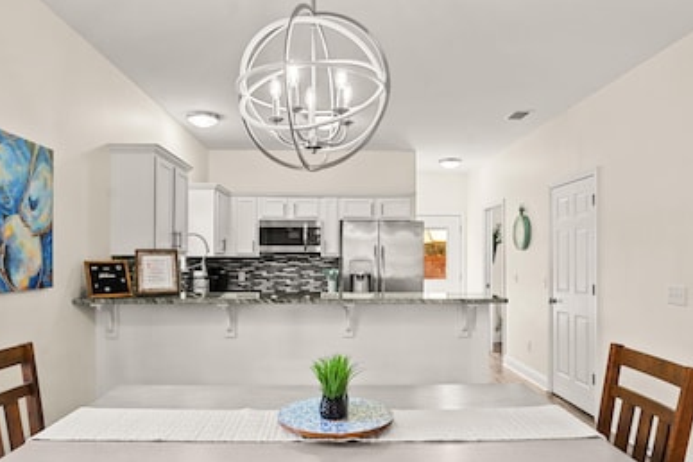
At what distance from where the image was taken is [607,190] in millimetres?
4550

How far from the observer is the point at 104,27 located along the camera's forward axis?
3422 mm

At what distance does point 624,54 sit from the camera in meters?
3.87

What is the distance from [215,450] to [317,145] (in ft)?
3.58

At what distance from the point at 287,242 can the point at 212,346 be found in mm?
3024

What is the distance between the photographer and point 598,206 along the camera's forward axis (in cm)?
465

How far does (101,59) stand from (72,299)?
154cm

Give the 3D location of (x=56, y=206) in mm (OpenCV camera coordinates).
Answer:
(-1545, -126, 3231)

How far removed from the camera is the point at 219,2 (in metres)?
3.08

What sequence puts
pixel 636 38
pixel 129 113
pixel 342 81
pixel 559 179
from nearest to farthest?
pixel 342 81 < pixel 636 38 < pixel 129 113 < pixel 559 179

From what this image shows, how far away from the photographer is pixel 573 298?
203 inches

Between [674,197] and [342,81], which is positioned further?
[674,197]

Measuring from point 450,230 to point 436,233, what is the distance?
215 millimetres

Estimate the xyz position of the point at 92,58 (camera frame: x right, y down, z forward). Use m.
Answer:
(-1.55, -1.05, 3.73)

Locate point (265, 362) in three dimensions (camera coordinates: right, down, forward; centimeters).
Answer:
(-50, 81, 373)

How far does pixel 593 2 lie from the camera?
3101 millimetres

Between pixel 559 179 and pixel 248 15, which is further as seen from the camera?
pixel 559 179

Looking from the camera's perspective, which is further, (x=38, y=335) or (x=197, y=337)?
(x=197, y=337)

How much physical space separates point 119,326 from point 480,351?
2.22 metres

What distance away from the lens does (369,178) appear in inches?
276

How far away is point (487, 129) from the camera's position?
238 inches

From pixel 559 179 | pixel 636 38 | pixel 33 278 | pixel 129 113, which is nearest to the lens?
pixel 33 278

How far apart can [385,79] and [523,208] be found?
4882 millimetres
